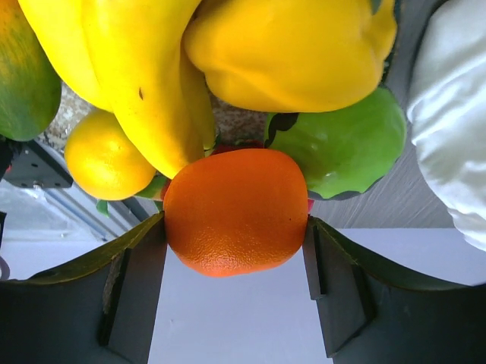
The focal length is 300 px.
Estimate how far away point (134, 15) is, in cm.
9.5
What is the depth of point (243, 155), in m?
0.139
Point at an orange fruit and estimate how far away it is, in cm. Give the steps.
Location: (235, 208)
Opposite edges: (165, 223), (307, 200)
Span in the image = √((307 − 165)² + (223 − 200)²) = 144 px
Real span ≈ 6.6 cm
Distance from the camera = focal length × real span ÷ span in the image = 300 × 6.6 ÷ 144 = 13.8 cm
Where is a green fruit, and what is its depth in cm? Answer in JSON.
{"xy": [345, 144], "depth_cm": 15.1}
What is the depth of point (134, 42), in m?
0.102
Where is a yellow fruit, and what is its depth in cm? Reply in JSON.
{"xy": [304, 45], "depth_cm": 10.7}
